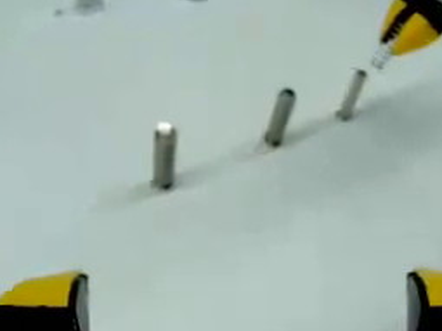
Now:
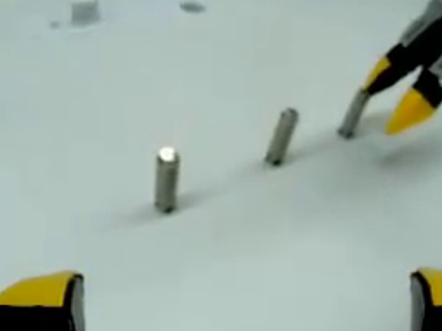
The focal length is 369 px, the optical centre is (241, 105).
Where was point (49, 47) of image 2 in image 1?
[53, 34]
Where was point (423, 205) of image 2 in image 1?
[423, 189]
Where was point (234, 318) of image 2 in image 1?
[229, 294]
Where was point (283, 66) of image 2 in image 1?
[284, 53]
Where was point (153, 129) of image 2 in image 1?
[153, 110]
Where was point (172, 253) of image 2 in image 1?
[168, 230]
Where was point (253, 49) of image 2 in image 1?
[255, 36]
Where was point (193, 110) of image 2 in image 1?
[193, 93]
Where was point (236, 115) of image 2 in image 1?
[236, 98]
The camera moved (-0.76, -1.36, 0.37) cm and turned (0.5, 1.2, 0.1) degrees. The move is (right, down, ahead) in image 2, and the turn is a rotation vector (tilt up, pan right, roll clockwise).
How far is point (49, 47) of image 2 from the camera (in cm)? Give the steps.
Match in image 1: (53, 34)
Lens distortion: too large to triangulate
Depth: about 39.4 cm
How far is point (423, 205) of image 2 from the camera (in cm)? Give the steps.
Match in image 1: (423, 189)
Lens distortion: too large to triangulate
Depth: about 31.5 cm
